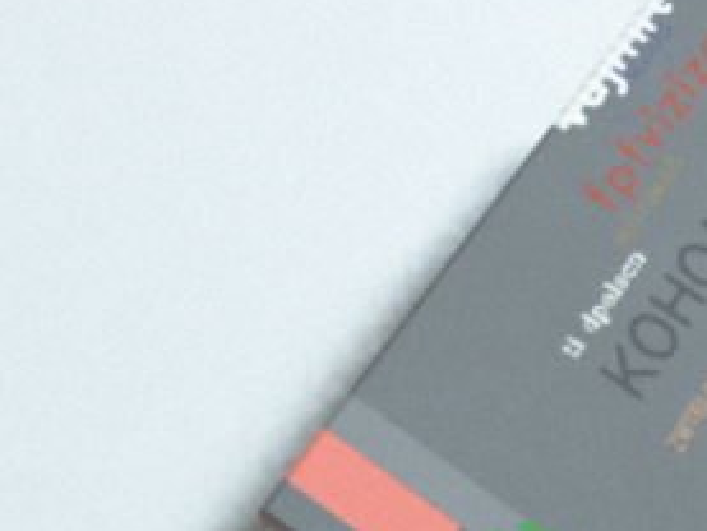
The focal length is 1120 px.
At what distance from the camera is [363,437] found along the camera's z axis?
133mm

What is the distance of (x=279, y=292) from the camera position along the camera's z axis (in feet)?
0.654

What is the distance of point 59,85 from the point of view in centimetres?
21.1

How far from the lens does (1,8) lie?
0.216 metres

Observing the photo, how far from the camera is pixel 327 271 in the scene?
0.201m

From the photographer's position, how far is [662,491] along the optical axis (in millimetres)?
131

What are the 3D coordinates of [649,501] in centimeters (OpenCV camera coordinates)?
(3.5, 2.8, 13.1)

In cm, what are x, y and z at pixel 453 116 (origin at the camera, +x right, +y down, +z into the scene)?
(1.9, -2.8, 21.1)

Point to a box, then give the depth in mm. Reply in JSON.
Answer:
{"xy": [680, 404], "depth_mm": 135}

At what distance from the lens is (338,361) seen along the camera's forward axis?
196 millimetres

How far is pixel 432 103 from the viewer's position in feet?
0.696
